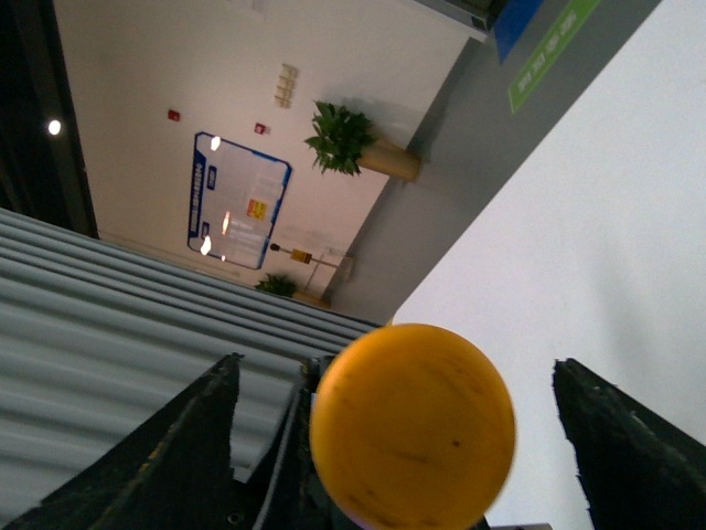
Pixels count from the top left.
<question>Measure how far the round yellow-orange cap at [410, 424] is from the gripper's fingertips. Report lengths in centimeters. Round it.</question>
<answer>2 cm</answer>
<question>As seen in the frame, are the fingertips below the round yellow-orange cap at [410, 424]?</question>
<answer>no</answer>
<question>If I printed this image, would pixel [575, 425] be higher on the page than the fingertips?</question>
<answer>no</answer>
